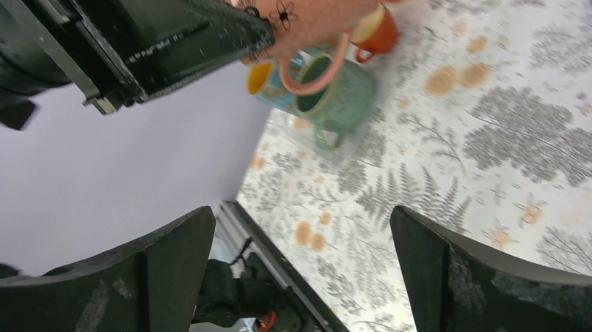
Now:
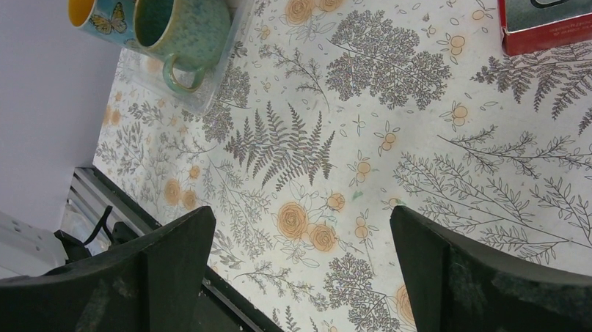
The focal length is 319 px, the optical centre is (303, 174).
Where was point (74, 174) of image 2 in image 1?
[220, 205]
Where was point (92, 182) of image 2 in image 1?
[234, 215]
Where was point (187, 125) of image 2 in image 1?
[323, 176]
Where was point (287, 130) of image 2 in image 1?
[420, 191]
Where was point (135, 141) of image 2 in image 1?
[275, 185]
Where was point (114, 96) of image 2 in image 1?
[262, 145]
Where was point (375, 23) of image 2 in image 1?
[520, 99]
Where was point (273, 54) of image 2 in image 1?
[410, 121]
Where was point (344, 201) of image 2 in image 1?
hidden
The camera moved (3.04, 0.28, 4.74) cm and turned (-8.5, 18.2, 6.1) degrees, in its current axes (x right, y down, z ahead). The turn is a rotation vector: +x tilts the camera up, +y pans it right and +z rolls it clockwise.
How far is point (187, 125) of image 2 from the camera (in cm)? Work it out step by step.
Same point in image 1: (323, 176)
Lens distortion: small
Corrected for the turn = (323, 176) rotated by (8.5, -18.2, -6.1) degrees = (217, 131)
Shift in x = 217 − 187 = 30 px
Pixels from centre = 217 − 303 = -86 px
Depth = (focal length × move right − pixels from centre × move ahead) ÷ shift = (319 × 3.04 − (-86) × 4.74) ÷ 30 = (969.76 − (-407.64)) ÷ 30 = 1377.4 ÷ 30 = 45.9 cm
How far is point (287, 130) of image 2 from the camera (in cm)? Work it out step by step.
Same point in image 1: (420, 191)
Lens distortion: small
Corrected for the turn = (420, 191) rotated by (8.5, -18.2, -6.1) degrees = (313, 137)
Shift in x = 313 − 287 = 26 px
Pixels from centre = 313 − 303 = 10 px
Depth = (focal length × move right − pixels from centre × move ahead) ÷ shift = (319 × 3.04 − 10 × 4.74) ÷ 26 = (969.76 − 47.4) ÷ 26 = 922.36 ÷ 26 = 35.5 cm
